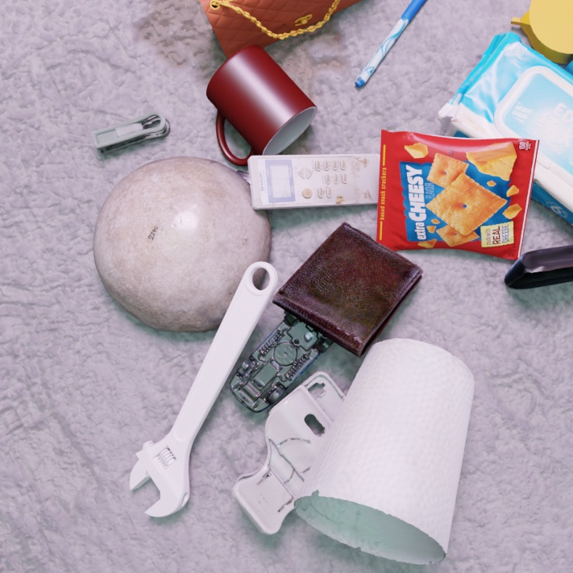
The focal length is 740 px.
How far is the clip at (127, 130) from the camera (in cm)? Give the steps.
Edges: (94, 141), (168, 122)
Real span parallel to the image plane ≈ 7.7 cm
Span in pixels = √((168 - 94)² + (141 - 122)²) = 76 px
Distance = focal length · real span / span in pixels = 740 · 7.7 / 76 = 75.0 cm
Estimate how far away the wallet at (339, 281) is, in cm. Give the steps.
Edges: (382, 245), (316, 331)
Real span parallel to the image plane ≈ 10.4 cm
Span in pixels = √((382 - 316)² + (331 - 245)²) = 108 px
Distance = focal length · real span / span in pixels = 740 · 10.4 / 108 = 71.3 cm
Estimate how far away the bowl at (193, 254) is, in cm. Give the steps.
Edges: (93, 243), (271, 243)
Real span parallel to the image plane ≈ 17.0 cm
Span in pixels = 271 - 93 = 178 px
Distance = focal length · real span / span in pixels = 740 · 17.0 / 178 = 70.7 cm
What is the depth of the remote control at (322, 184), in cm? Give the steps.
Edges: (248, 182), (378, 180)
Real span parallel to the image plane ≈ 12.7 cm
Span in pixels = √((378 - 248)² + (182 - 180)²) = 130 px
Distance = focal length · real span / span in pixels = 740 · 12.7 / 130 = 72.3 cm
